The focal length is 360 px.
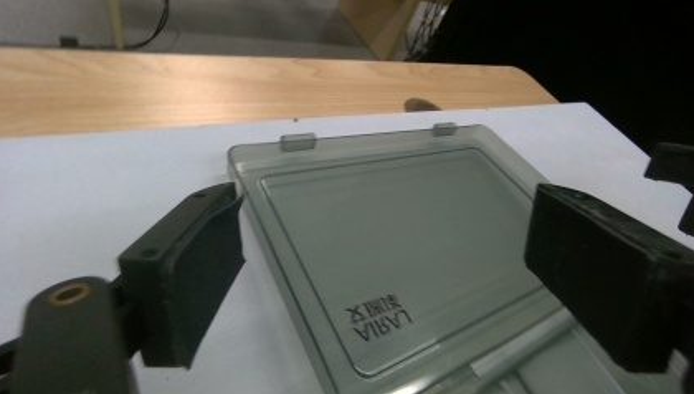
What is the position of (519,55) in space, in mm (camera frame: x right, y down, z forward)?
(525, -430, 1084)

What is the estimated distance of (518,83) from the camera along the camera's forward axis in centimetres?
45.9

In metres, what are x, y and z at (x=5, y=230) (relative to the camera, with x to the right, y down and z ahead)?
(-0.131, 0.013, 0.137)

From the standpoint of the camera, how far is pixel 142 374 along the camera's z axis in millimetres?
107

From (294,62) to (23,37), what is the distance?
4.506ft

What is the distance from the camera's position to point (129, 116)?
8.68 inches

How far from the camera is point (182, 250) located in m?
0.069

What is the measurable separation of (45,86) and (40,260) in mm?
134

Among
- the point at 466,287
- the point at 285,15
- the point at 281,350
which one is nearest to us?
the point at 281,350

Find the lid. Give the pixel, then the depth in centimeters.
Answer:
[394,239], 20.0 centimeters

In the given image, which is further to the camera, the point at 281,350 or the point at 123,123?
the point at 123,123

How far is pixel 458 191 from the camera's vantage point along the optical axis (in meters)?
0.247

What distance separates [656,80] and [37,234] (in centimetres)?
106.3

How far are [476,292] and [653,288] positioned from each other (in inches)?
5.16

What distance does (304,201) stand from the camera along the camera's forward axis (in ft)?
0.644

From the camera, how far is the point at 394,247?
0.197 meters

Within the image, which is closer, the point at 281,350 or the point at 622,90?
the point at 281,350

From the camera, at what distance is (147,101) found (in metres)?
0.233
